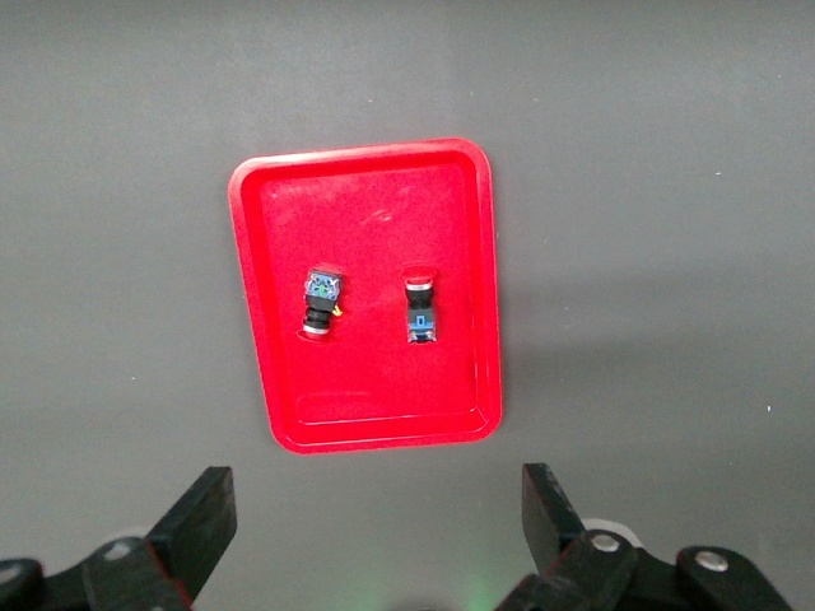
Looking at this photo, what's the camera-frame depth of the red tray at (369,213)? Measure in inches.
roughly 20.9 inches

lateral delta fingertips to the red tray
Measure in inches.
1.4 inches to the left

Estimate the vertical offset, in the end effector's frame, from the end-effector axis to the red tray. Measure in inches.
5.3 inches up

